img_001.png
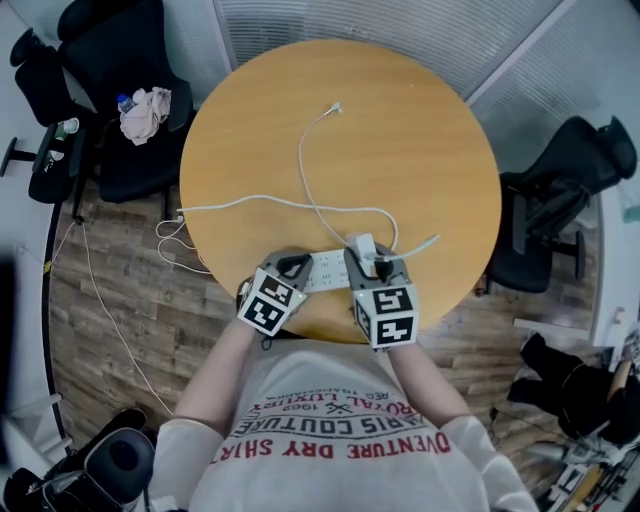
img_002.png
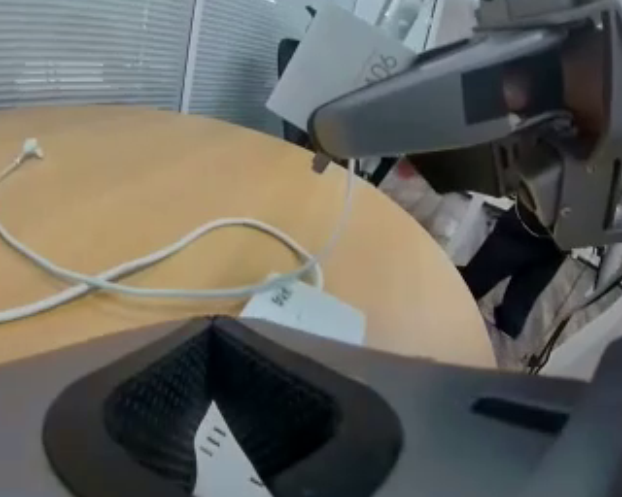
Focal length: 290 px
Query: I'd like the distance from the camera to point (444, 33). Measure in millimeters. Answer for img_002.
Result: 2792 mm
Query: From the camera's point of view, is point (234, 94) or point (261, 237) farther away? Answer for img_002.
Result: point (234, 94)
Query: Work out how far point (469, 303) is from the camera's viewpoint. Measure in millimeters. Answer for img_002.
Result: 355 mm
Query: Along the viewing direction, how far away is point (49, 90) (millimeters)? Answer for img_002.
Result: 455 mm
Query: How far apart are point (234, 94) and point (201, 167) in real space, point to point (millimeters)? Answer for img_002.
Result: 730 mm
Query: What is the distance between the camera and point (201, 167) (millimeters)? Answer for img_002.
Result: 435 mm
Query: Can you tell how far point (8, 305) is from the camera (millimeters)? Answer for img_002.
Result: 144 mm
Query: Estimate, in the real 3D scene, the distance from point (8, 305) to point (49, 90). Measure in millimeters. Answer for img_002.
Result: 679 mm
